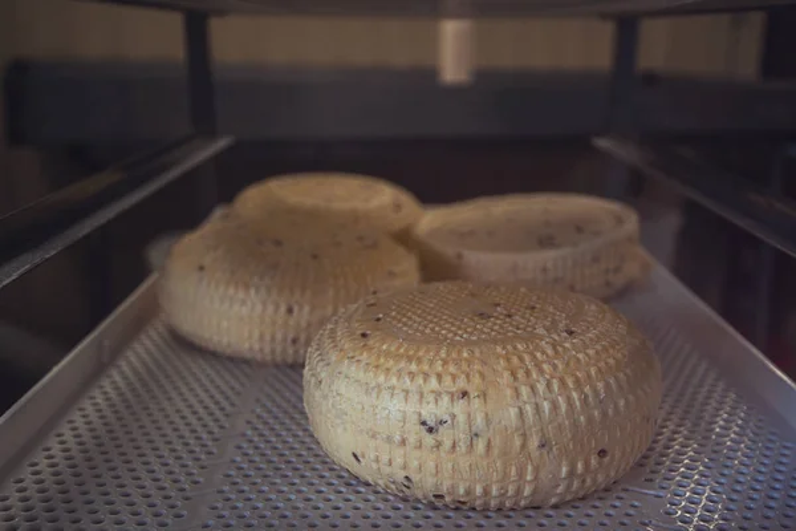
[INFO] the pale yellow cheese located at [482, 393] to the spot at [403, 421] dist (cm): 3.8
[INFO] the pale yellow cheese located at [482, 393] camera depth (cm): 58.3
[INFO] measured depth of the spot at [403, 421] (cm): 58.9
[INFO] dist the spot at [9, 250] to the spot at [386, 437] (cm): 18.8
